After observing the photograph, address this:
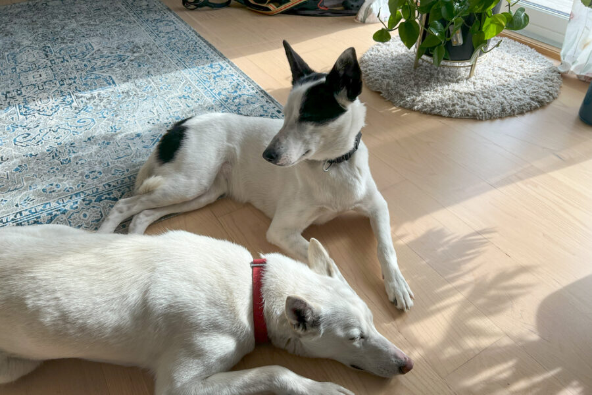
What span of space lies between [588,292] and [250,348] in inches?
48.3

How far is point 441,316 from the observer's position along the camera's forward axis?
1381 mm

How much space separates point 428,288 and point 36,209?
1.71m

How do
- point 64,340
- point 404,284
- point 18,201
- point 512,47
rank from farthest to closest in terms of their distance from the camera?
1. point 512,47
2. point 18,201
3. point 404,284
4. point 64,340

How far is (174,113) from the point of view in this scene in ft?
7.87

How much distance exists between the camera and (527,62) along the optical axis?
9.20ft

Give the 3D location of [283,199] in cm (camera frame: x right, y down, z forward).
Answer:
(-5, 1, 165)

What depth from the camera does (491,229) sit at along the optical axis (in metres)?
1.69

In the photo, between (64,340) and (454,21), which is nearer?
(64,340)

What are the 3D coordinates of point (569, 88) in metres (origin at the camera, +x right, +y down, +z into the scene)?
(1.82, -0.72, 2.61)

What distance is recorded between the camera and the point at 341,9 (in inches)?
148

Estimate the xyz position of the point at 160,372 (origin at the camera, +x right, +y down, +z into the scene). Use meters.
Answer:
(-0.38, 0.49, 1.11)

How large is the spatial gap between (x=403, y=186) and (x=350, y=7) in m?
2.53

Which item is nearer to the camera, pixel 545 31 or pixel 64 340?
pixel 64 340

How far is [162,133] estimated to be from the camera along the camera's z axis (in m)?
2.25

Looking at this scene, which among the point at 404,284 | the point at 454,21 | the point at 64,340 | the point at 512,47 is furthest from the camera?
the point at 512,47

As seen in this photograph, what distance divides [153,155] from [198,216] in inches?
13.4

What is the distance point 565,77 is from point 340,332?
2679 millimetres

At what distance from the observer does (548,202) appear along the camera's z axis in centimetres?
180

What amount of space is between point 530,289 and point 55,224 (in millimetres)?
1908

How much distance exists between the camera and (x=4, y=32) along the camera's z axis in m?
3.34

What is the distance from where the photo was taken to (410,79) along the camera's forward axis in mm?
2686

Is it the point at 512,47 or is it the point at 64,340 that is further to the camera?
the point at 512,47
